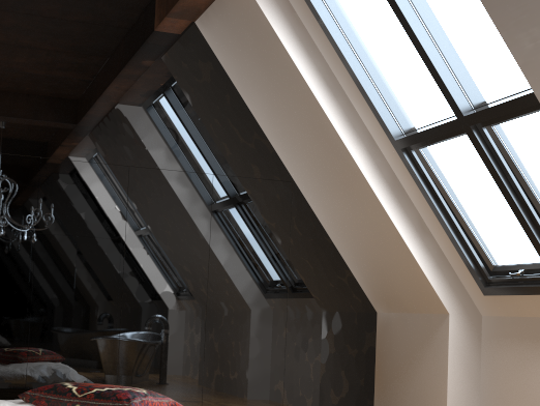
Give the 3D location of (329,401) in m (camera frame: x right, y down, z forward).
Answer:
(0.47, 1.57, 7.26)

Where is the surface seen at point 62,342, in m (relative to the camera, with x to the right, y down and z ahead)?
(-1.51, 1.01, 6.57)

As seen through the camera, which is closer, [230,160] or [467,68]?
[467,68]

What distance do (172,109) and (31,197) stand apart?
1.27 metres

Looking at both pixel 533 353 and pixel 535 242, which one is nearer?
pixel 535 242

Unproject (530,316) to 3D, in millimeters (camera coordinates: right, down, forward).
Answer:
(1692, 740, 6044)

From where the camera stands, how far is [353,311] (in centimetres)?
741

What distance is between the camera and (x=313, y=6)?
19.8ft

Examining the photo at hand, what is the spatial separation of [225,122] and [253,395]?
2.13 metres

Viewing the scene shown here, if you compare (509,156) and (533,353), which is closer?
(509,156)

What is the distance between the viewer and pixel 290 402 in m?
7.14

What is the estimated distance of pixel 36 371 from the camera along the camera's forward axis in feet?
21.3

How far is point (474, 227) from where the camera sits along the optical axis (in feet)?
20.2

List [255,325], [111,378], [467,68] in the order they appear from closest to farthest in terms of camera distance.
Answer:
[467,68] < [111,378] < [255,325]

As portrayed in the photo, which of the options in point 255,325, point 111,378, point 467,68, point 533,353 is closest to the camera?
point 467,68

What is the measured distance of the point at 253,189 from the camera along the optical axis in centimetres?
722

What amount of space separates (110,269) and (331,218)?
176 centimetres

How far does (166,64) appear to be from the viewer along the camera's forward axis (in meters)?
7.07

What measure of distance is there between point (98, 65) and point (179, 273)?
66.1 inches

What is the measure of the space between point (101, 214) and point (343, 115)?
76.1 inches

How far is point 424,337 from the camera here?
6.75m

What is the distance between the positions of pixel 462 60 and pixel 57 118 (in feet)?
10.0

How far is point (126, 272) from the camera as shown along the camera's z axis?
6.79 meters
